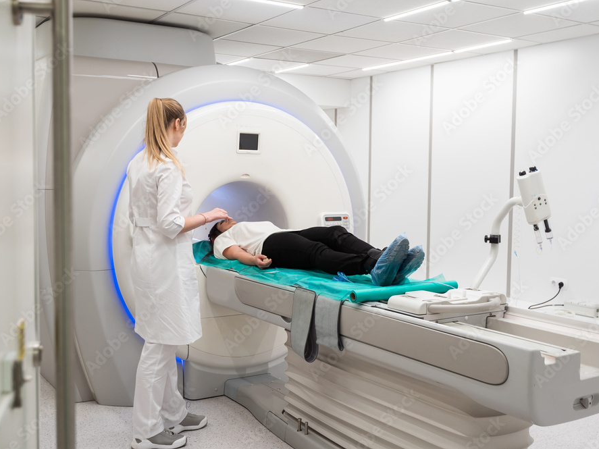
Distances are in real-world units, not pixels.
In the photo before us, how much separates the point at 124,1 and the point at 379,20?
142cm

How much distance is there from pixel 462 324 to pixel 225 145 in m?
1.53

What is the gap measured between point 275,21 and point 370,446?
2.42 metres

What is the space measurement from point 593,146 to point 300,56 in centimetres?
219

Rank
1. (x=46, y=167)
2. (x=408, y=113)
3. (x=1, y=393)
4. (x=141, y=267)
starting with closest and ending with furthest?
1. (x=1, y=393)
2. (x=141, y=267)
3. (x=46, y=167)
4. (x=408, y=113)

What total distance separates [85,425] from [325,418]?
1.13 meters

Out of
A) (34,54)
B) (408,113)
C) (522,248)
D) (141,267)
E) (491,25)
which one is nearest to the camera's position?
(34,54)

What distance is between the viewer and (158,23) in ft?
10.8

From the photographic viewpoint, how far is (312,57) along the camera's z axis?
14.8 ft

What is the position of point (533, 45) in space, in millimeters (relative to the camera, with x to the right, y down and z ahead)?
(1614, -1236, 3991)

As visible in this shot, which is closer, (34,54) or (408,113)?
(34,54)

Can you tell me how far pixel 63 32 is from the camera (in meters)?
0.61

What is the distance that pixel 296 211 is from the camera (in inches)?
121

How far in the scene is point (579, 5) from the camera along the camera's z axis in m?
3.01

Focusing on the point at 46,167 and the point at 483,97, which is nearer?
the point at 46,167

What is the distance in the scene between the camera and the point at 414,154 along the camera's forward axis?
5.04 meters

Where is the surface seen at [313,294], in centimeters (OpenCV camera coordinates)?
(5, 25, 205)

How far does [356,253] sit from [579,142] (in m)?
2.00

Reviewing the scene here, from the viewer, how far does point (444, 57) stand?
4.46m

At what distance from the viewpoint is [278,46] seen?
13.6ft

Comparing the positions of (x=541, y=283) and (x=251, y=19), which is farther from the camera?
(x=541, y=283)

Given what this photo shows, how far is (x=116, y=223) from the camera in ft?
8.89

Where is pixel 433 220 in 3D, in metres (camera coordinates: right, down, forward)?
(1.13, -0.03, 4.87)
